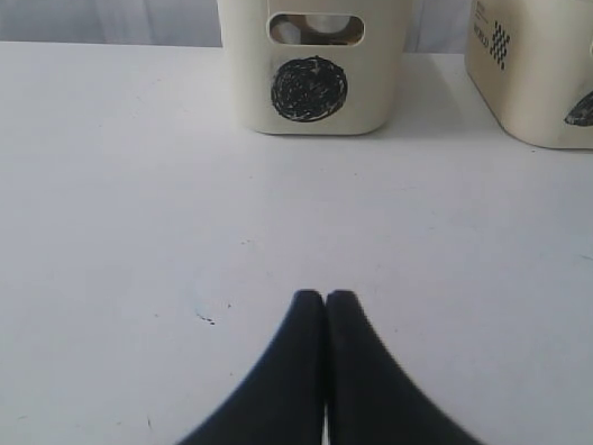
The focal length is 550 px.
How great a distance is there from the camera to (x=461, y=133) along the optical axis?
52.9 cm

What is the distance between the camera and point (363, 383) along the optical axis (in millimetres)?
82

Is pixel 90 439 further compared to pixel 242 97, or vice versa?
pixel 242 97

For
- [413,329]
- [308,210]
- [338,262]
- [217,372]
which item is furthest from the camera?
[308,210]

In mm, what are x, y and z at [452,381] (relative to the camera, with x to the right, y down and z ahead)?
(85, 86, 307)

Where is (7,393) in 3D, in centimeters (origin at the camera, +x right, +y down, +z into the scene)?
(-14.8, 8.7, 30.0)

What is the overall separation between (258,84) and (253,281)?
0.636 feet

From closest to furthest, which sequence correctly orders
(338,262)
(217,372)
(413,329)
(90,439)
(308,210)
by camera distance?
(90,439) → (217,372) → (413,329) → (338,262) → (308,210)

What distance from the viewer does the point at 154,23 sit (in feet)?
2.459

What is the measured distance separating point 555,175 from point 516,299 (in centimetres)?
16.9

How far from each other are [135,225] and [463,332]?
0.239m

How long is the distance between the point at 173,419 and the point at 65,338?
0.283 feet

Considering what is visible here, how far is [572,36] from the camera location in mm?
427

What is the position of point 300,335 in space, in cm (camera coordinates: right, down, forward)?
(0.1, 1.9, 9.6)

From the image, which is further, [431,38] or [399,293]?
[431,38]

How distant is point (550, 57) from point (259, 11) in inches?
9.58

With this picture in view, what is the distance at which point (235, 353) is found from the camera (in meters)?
0.321

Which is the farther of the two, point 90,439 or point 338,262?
point 338,262

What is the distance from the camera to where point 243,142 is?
509mm

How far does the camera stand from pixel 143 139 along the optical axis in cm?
50.8

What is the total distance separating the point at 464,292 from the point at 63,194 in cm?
30.7

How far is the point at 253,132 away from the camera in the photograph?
0.523 meters

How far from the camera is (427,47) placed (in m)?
0.767
